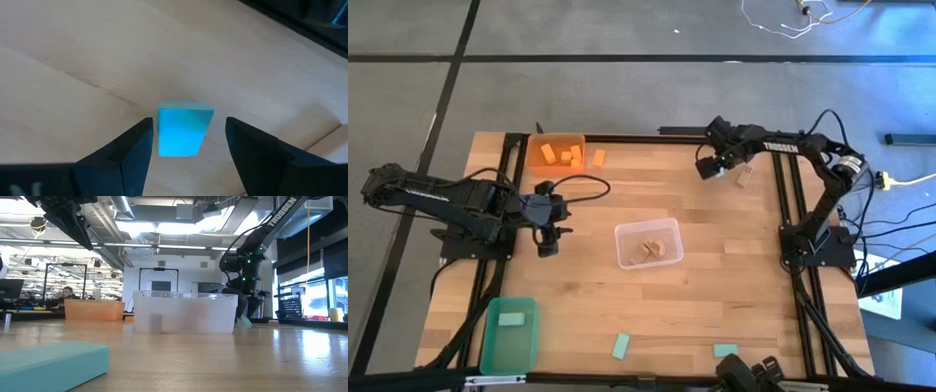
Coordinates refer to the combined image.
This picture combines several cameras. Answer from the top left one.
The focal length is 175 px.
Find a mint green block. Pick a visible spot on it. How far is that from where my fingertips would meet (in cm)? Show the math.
Where the fingertips would meet: at (191, 127), depth ~ 10.9 cm
Mint green block: at (184, 130), depth ~ 10.3 cm
Ahead = object depth - fingertip depth = 10.3 - 10.9 = -0.6 cm
Right of the fingertips ~ -0.5 cm
Down from the fingertips ~ 0.1 cm
Total distance = sqrt(ahead**2 + right**2 + down**2) = sqrt((-0.6)**2 + (-0.5)**2 + 0.1**2) = 0.8 cm
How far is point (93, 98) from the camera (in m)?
0.119
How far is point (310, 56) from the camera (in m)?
0.121
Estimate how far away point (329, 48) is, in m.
0.121
